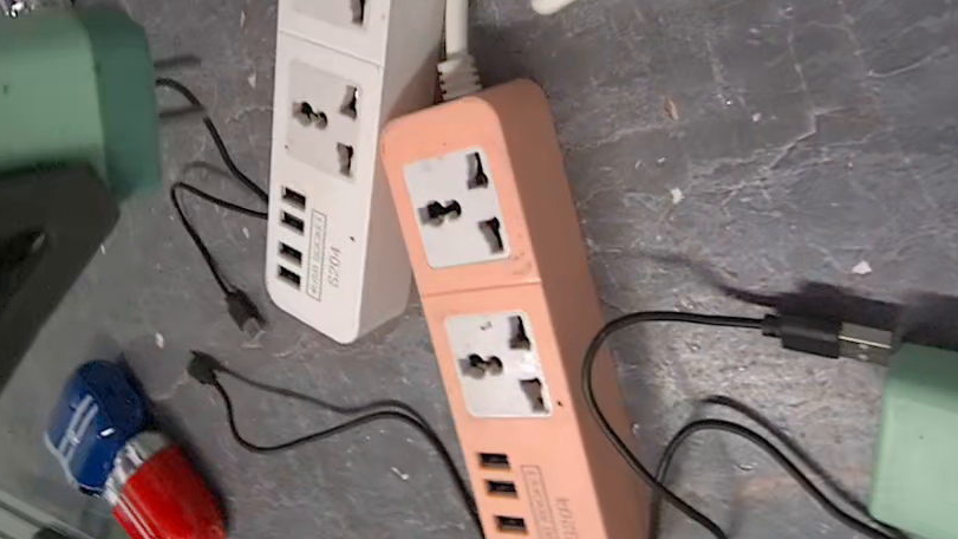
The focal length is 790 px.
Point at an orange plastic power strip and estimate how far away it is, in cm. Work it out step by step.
Position in the image: (469, 155)
Endpoints: (443, 375), (594, 332)
Size in the image = √((594 − 443)² + (375 − 332)²) = 157 px
Physical size ≈ 5.3 cm
Depth = focal length × physical size / size in the image = 790 × 5.3 / 157 = 26.7 cm
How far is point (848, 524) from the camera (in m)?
0.23
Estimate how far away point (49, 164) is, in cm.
18.1
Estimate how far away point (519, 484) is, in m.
0.27
